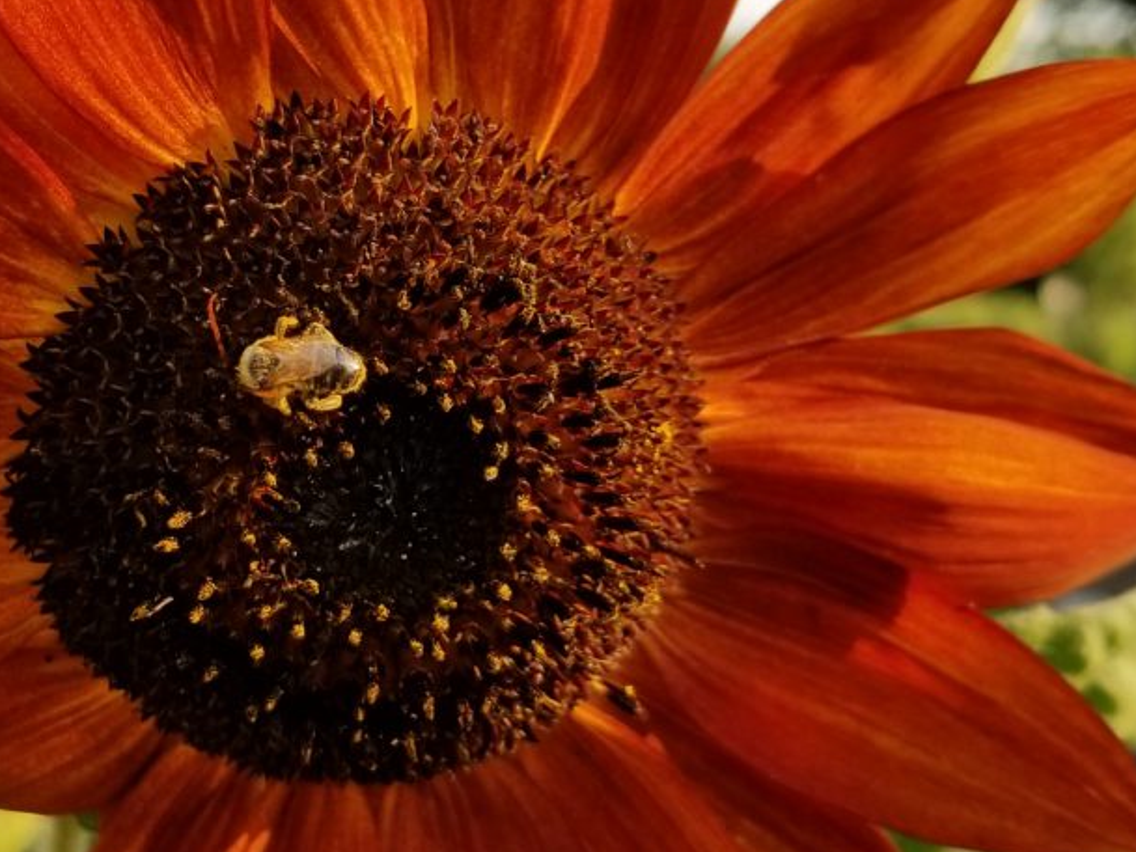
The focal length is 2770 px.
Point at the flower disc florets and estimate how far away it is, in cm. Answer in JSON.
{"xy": [375, 480], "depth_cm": 25.2}
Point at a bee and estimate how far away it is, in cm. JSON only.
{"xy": [301, 368], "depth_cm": 23.6}
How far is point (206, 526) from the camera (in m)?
0.246
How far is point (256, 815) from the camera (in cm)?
24.8
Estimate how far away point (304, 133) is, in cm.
24.6
